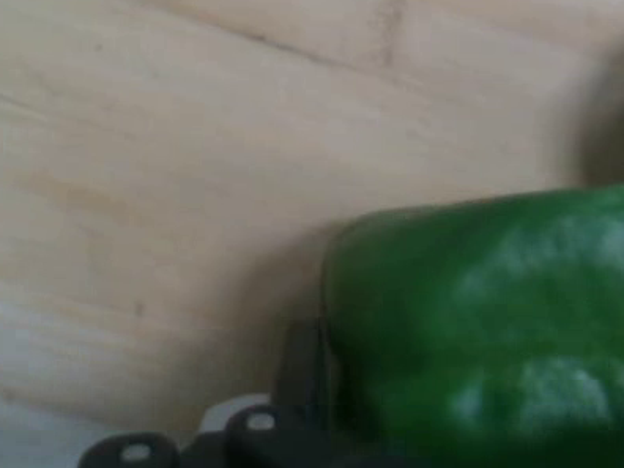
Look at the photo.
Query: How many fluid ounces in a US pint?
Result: 16 fluid ounces
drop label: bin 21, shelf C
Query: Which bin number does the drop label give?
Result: Bin 21
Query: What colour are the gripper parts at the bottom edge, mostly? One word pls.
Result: Black
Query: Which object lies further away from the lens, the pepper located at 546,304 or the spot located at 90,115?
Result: spot located at 90,115
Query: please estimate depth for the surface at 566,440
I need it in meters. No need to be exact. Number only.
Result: 0.16
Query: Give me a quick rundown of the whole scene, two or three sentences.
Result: A shiny green item that looks like a bell pepper fills the lower right, running out of frame. It's on a pale wood-grain surface, with a dark shadow at the upper right edge. Dark gripper parts poke in along the bottom.
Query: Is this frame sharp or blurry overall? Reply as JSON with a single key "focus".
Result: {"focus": "blurry"}
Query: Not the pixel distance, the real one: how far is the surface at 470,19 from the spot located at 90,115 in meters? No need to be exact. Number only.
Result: 0.10
